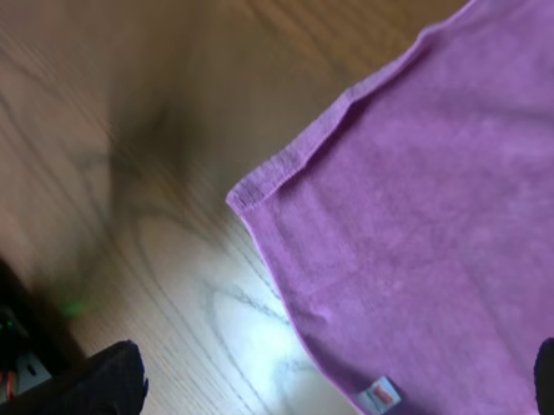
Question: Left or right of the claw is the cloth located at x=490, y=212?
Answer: Right

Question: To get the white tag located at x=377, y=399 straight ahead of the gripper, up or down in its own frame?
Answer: Down

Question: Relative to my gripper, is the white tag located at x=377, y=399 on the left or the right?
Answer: Right

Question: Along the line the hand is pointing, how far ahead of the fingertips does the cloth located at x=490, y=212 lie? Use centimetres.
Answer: Roughly 19.5 centimetres

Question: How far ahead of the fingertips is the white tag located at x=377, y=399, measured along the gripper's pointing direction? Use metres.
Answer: Roughly 0.152 metres

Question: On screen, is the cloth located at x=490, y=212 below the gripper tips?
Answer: No

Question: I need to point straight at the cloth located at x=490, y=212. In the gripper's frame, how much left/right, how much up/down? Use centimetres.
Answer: Right by 11.2 centimetres, down by 4.2 centimetres

